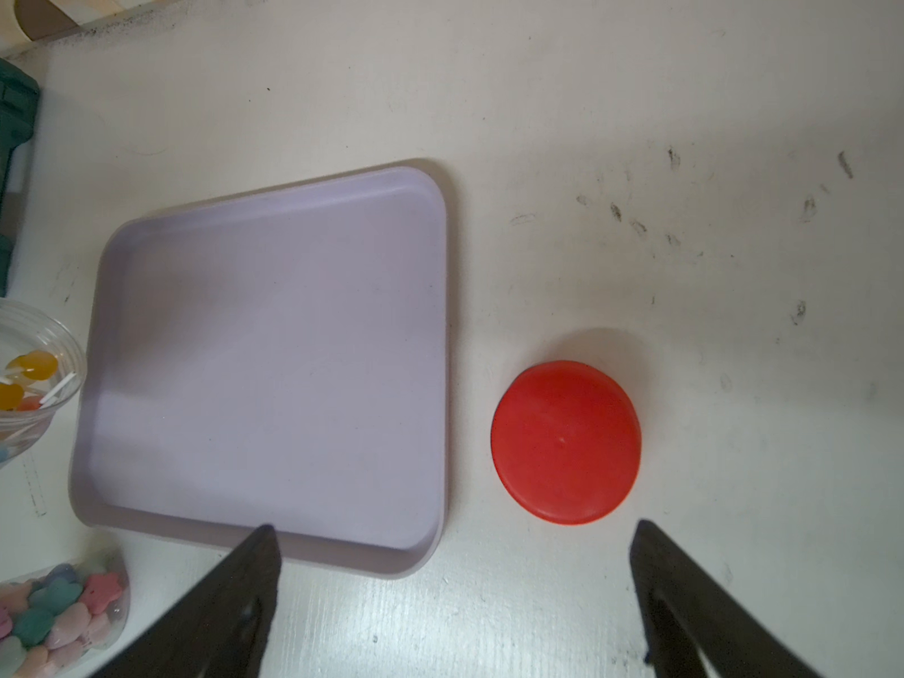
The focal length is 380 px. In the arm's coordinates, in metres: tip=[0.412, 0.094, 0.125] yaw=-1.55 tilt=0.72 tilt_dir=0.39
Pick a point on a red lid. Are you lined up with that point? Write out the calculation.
Red lid: pixel (566, 425)
Where the gripper would land if lowered vertically: (503, 487)
Error right in the image ≈ 0.030 m
Error up in the image ≈ 0.027 m
Image right, in the arm's axes = (cos(yaw), sin(yaw)) = (cos(-1.55), sin(-1.55)) = (0.021, -1.000)
Image up, in the arm's axes = (-sin(yaw), cos(yaw)) = (1.000, 0.021)
Move = error right * image right + error up * image up = 0.030 * (0.021, -1.000) + 0.027 * (1.000, 0.021) = (0.028, -0.029) m
Goal = tip + move = (0.412, 0.094) + (0.028, -0.029) = (0.440, 0.065) m
Distance to move = sqrt(0.028^2 + (-0.029)^2) = 0.040 m
Lined up (within 0.02 m)? 0.040 >= 0.02, so no
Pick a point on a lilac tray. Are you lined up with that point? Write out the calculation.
Lilac tray: pixel (264, 391)
Where the gripper would land if lowered vertically: (503, 487)
Error right in the image ≈ -0.165 m
Error up in the image ≈ 0.043 m
Image right, in the arm's axes = (cos(yaw), sin(yaw)) = (cos(-1.55), sin(-1.55)) = (0.021, -1.000)
Image up, in the arm's axes = (-sin(yaw), cos(yaw)) = (1.000, 0.021)
Move = error right * image right + error up * image up = -0.165 * (0.021, -1.000) + 0.043 * (1.000, 0.021) = (0.040, 0.166) m
Goal = tip + move = (0.412, 0.094) + (0.040, 0.166) = (0.452, 0.260) m
Distance to move = sqrt(0.040^2 + 0.166^2) = 0.171 m
Lined up (within 0.02 m)? 0.171 >= 0.02, so no
